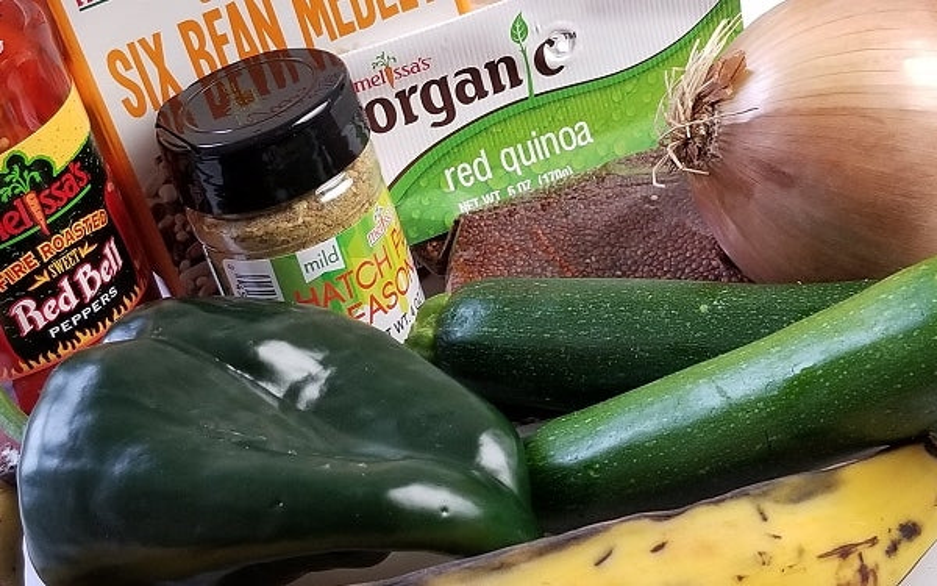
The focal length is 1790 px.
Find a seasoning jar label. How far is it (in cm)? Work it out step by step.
Location: (342, 274)
Edges: (224, 275), (416, 271)
Apparent size = sqrt((416 - 224)**2 + (275 - 271)**2) = 192 px
Physical size ~ 5.5 cm
Distance = focal length * physical size / apparent size = 1790 * 5.5 / 192 = 51.3 cm
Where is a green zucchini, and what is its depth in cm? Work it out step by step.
Location: (597, 332)
Edges: (413, 347), (869, 282)
Apparent size = sqrt((869 - 413)**2 + (347 - 282)**2) = 461 px
Physical size ~ 12.8 cm
Distance = focal length * physical size / apparent size = 1790 * 12.8 / 461 = 49.7 cm
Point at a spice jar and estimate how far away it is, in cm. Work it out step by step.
Location: (291, 186)
Edges: (210, 74), (400, 339)
Apparent size = sqrt((400 - 210)**2 + (339 - 74)**2) = 326 px
Physical size ~ 9.1 cm
Distance = focal length * physical size / apparent size = 1790 * 9.1 / 326 = 50.0 cm
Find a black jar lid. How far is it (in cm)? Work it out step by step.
Location: (261, 132)
Edges: (169, 166), (356, 97)
Apparent size = sqrt((356 - 169)**2 + (166 - 97)**2) = 199 px
Physical size ~ 5.4 cm
Distance = focal length * physical size / apparent size = 1790 * 5.4 / 199 = 48.6 cm
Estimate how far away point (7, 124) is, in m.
0.497
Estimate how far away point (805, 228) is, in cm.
49.8
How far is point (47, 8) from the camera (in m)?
0.525
